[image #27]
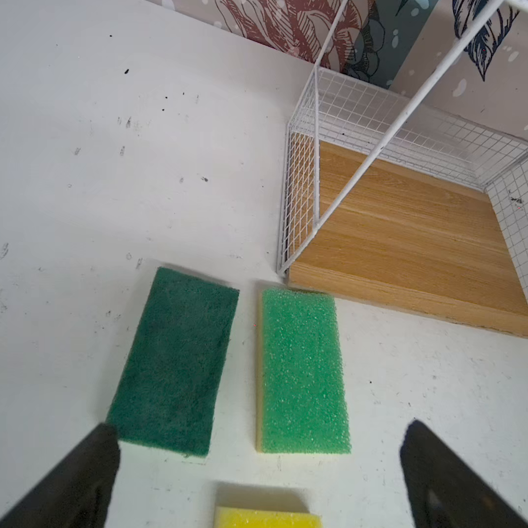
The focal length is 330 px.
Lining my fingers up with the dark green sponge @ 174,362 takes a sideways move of 57 millimetres left.
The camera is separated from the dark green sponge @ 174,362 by 236 millimetres.
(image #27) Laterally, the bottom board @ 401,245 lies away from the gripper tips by 160 millimetres right.
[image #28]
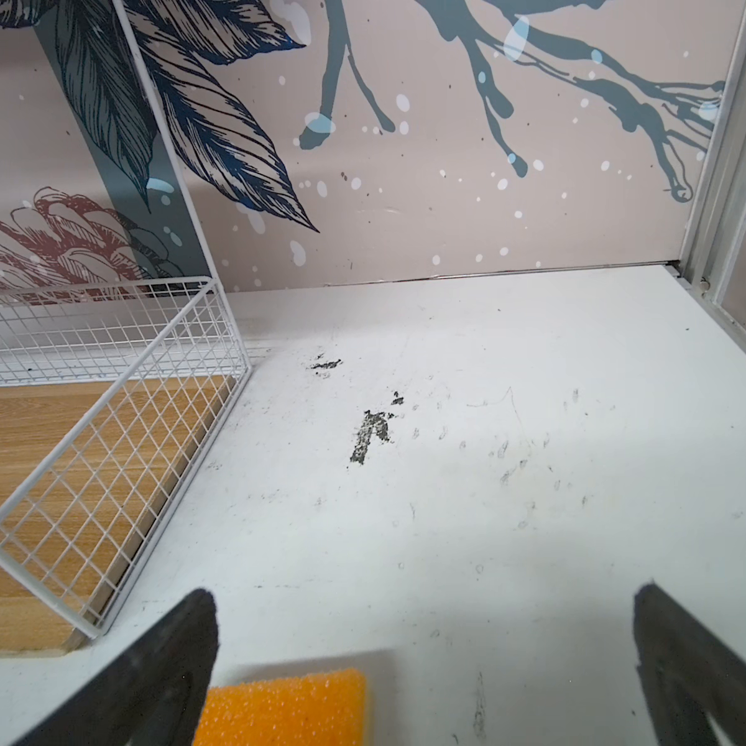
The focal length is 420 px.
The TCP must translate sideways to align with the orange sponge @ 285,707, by 52 millimetres left.
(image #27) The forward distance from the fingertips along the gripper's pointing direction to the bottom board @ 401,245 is 262 millimetres.
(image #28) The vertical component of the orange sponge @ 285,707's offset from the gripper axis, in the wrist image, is 92 millimetres down.
